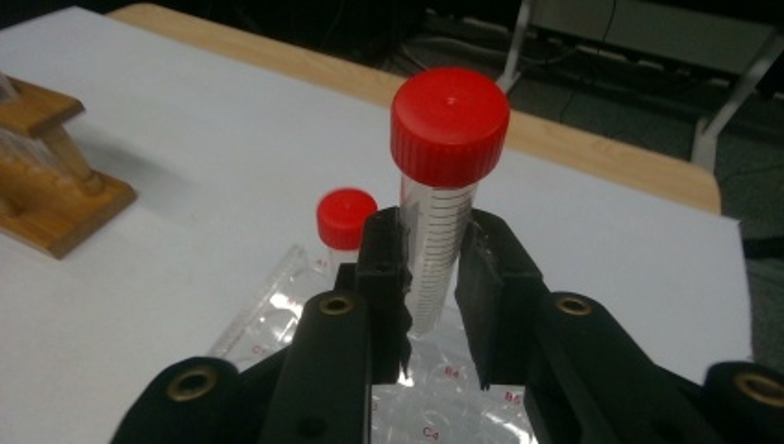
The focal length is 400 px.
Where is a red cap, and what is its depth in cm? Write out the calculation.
Pixel: (450, 106)
Endpoints: (447, 185), (453, 69)
Apparent size = √((453 - 447)² + (185 - 69)²) = 116 px
Real size ≈ 1.8 cm
Depth = focal length × real size / apparent size = 400 × 1.8 / 116 = 6.2 cm
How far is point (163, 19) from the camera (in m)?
0.580
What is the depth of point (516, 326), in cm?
7.4
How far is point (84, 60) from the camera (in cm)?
45.3
